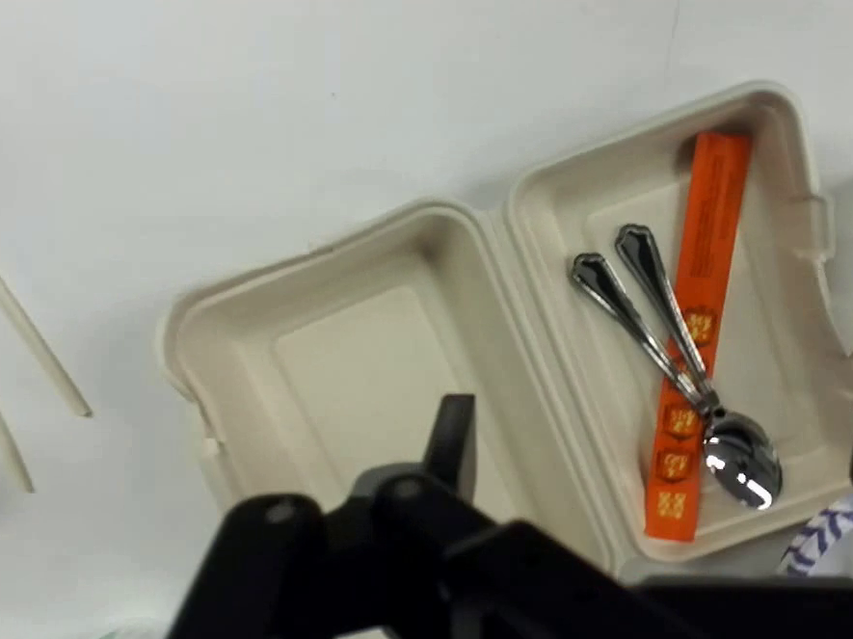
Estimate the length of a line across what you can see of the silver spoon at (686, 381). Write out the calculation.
Actual size ~ 17.0 cm
Endpoints: (594, 254), (773, 502)
Apparent size = sqrt((773 - 594)**2 + (502 - 254)**2) = 306 px
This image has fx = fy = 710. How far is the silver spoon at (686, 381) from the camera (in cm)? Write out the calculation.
Distance = focal length * actual size / apparent size = 710 * 17.0 / 306 = 39.4 cm
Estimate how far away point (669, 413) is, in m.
0.386
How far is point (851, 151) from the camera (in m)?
0.356
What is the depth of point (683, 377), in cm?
37.8
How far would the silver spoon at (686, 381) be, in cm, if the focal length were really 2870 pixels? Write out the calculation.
Distance = focal length * actual size / apparent size = 2870 * 17.0 / 306 = 159.4 cm
